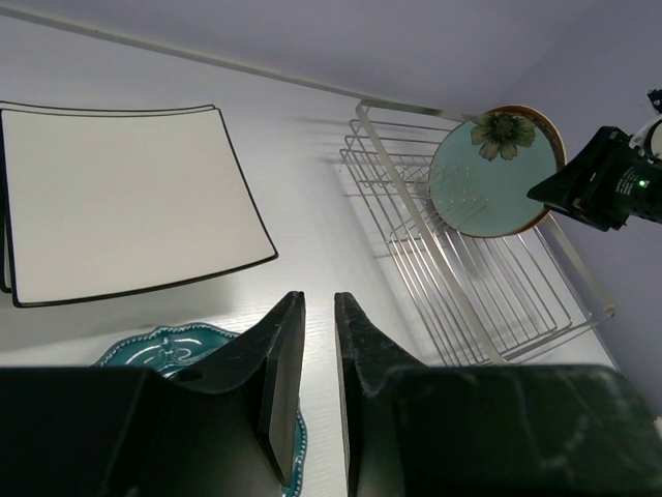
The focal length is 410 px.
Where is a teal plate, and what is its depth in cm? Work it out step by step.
Location: (504, 150)
Endpoints: (432, 200), (563, 148)
Size in the image = sqrt((563 - 432)^2 + (200 - 148)^2) = 141 px
True size: about 20.2 cm
Depth = focal length * true size / size in the image = 410 * 20.2 / 141 = 58.7 cm
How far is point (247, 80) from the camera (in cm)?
64.2
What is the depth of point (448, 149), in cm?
66.5
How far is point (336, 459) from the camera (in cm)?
39.1
